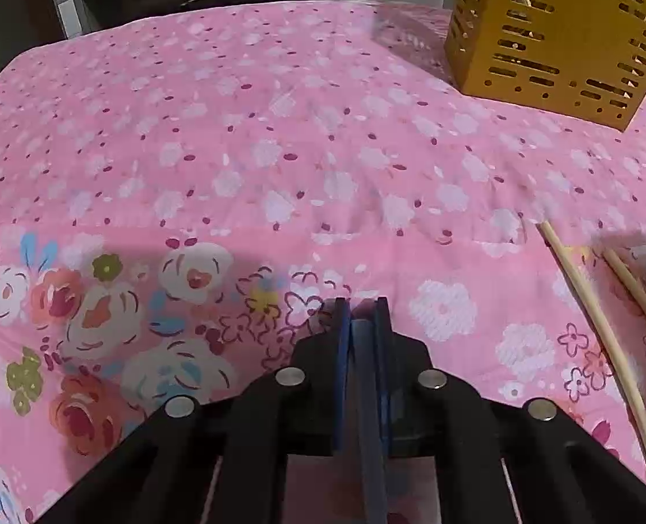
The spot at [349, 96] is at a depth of 19 centimetres.
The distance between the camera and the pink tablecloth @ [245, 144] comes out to 17 centimetres.
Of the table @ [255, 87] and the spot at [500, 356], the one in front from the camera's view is the spot at [500, 356].
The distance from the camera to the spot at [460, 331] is 12 centimetres.
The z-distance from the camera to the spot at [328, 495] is 10 centimetres.
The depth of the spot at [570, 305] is 12 centimetres.
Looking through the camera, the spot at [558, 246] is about 14 centimetres away.
